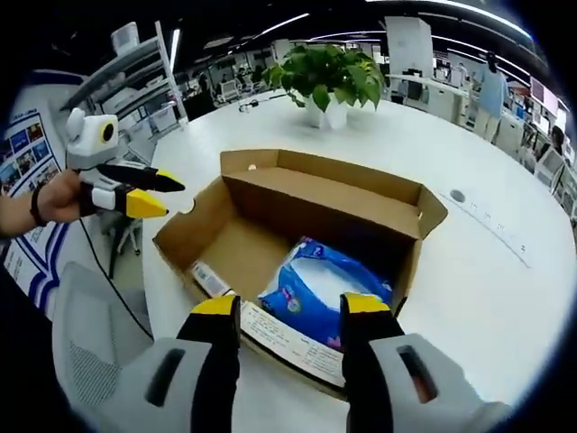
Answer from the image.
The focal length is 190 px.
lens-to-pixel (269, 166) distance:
0.380 m
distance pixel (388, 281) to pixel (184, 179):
0.572 m
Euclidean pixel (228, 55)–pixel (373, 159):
6.182 m
